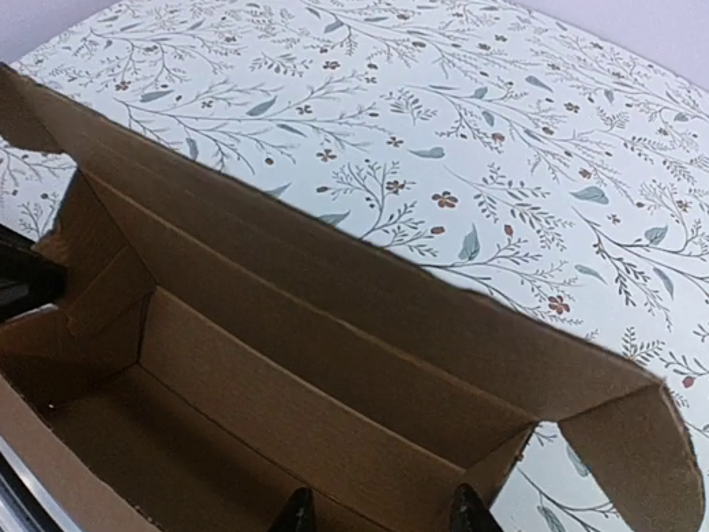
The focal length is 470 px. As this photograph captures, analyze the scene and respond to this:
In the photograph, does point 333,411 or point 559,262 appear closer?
point 333,411

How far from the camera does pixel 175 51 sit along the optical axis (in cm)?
43.7

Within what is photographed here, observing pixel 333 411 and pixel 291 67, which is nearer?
pixel 333 411

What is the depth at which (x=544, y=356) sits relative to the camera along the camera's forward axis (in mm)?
81

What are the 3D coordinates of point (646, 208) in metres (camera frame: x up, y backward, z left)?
(0.047, -0.321, -0.235)

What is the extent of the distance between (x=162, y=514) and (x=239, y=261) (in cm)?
12.2

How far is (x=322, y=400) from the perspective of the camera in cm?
18.6

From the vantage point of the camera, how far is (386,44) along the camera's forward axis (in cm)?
44.9

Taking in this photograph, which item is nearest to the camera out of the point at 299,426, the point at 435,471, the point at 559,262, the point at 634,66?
the point at 435,471

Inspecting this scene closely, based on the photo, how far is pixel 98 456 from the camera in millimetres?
175

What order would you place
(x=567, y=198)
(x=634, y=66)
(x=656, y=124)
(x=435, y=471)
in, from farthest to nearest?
(x=634, y=66), (x=656, y=124), (x=567, y=198), (x=435, y=471)

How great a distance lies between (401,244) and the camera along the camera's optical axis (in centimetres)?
28.9

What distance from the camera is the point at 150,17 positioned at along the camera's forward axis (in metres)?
0.498

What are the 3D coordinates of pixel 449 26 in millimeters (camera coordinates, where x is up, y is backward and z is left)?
(279, -485, -108)

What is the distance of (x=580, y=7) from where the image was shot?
511mm

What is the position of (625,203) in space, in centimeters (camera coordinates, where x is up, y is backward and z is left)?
(4.9, -32.2, -21.3)

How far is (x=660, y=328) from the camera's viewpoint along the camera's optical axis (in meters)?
0.256

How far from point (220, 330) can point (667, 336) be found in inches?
10.55

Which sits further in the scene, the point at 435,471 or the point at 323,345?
the point at 435,471

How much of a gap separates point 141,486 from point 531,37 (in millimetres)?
573

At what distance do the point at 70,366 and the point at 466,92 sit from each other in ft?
1.241

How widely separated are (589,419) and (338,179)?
0.851 feet
